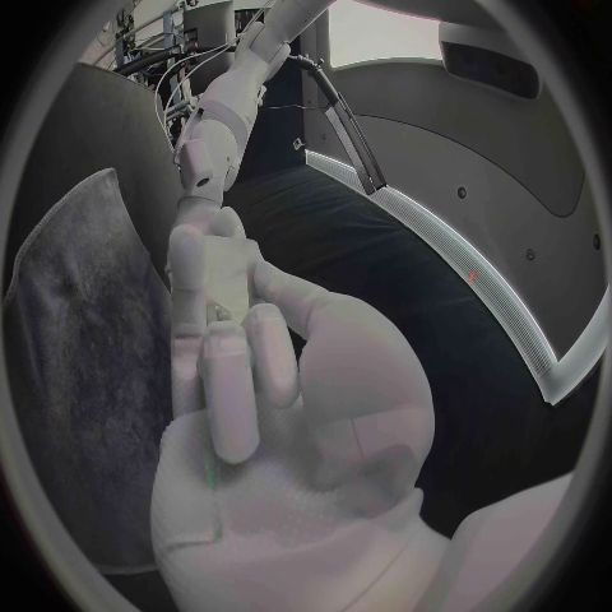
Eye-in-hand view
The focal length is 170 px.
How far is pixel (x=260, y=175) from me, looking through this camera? ~2.258 m
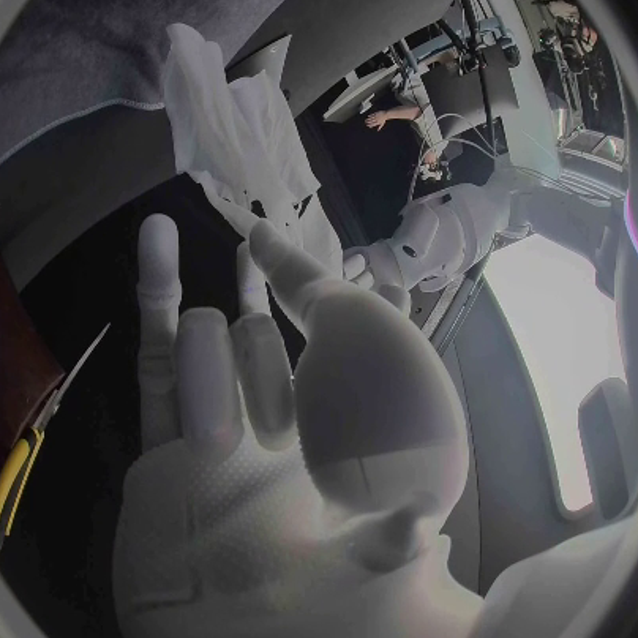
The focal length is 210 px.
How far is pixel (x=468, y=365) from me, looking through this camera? ~1.445 m
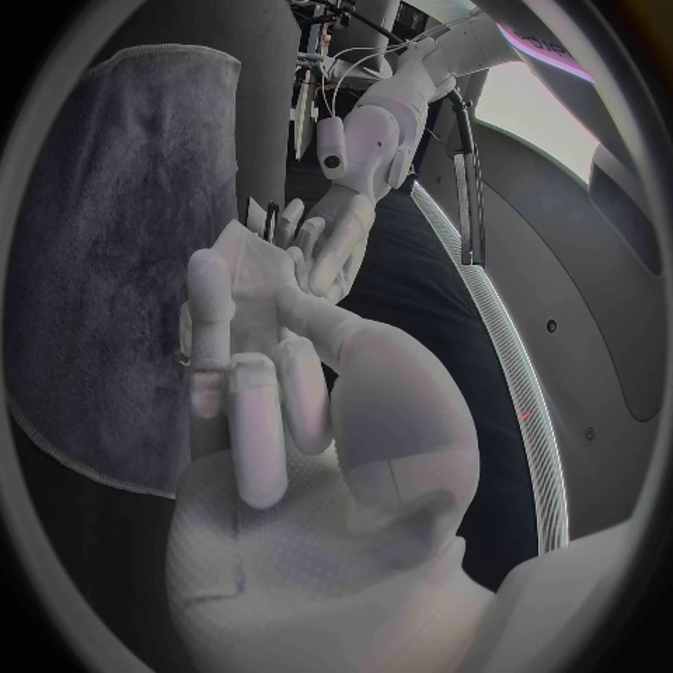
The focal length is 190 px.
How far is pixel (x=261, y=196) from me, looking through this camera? ~0.378 m
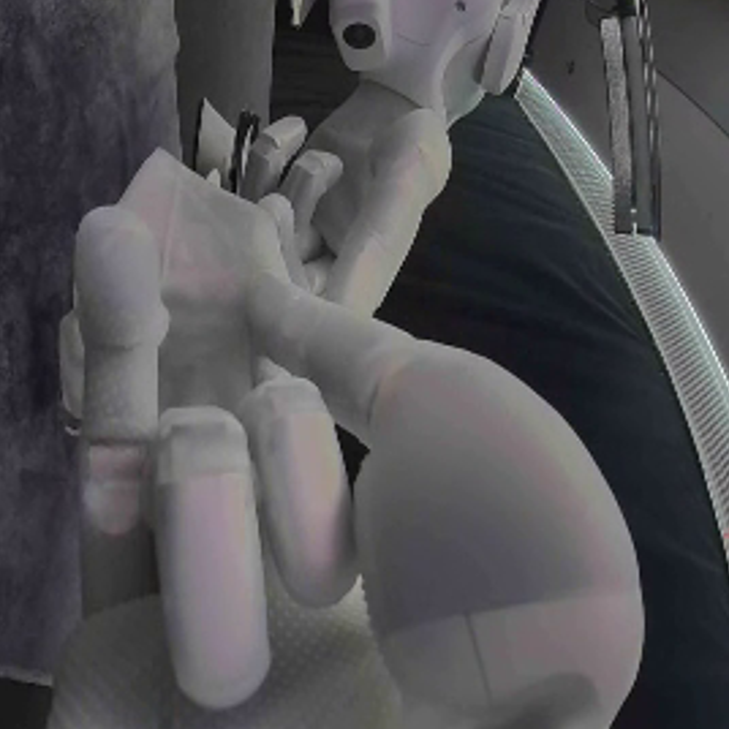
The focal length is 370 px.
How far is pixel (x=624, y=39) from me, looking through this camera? ~0.521 m
